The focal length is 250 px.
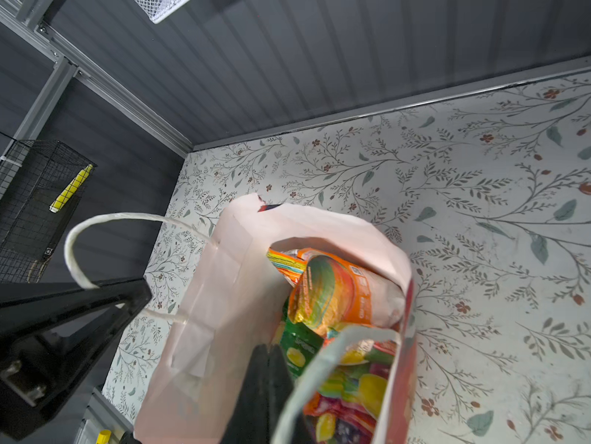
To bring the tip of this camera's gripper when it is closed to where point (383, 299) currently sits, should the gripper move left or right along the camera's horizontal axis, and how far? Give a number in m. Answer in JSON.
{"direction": "right", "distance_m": 0.085}

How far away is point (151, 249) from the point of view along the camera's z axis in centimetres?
76.0

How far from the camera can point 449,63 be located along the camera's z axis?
462 millimetres

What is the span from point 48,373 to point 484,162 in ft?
1.760

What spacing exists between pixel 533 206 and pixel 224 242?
1.339 feet

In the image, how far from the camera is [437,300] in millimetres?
377

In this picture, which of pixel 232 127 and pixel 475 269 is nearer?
pixel 475 269

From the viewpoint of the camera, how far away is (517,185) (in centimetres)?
38.4

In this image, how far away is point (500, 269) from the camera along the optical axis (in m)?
0.360

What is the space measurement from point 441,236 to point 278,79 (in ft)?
1.425

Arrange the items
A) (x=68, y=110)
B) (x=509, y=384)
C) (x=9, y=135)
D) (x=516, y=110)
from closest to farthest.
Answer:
(x=509, y=384) < (x=516, y=110) < (x=9, y=135) < (x=68, y=110)

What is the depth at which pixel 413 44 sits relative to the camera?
1.437 feet

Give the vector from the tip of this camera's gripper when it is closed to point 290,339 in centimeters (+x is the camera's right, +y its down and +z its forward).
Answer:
(0.5, 5.4, 14.0)

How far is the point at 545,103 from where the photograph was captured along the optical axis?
1.324ft

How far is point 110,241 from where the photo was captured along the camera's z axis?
0.656 meters

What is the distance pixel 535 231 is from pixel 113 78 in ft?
3.054

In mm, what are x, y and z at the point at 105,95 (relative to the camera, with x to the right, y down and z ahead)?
(-532, -331, 630)

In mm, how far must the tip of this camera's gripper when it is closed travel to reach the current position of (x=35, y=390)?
131

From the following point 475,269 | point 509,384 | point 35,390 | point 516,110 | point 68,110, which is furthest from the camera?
point 68,110

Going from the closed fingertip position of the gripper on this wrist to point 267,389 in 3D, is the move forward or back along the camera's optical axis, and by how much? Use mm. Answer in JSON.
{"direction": "back", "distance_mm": 24}

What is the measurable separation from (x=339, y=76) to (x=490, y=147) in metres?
0.290

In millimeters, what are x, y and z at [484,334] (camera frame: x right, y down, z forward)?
(235, 132, 345)

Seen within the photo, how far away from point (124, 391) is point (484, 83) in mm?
981

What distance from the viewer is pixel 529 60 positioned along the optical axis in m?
0.439

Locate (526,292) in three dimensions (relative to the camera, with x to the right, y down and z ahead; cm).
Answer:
(28.0, 8.1, 34.2)

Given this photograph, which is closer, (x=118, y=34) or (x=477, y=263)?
(x=477, y=263)

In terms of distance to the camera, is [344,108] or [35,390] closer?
[35,390]
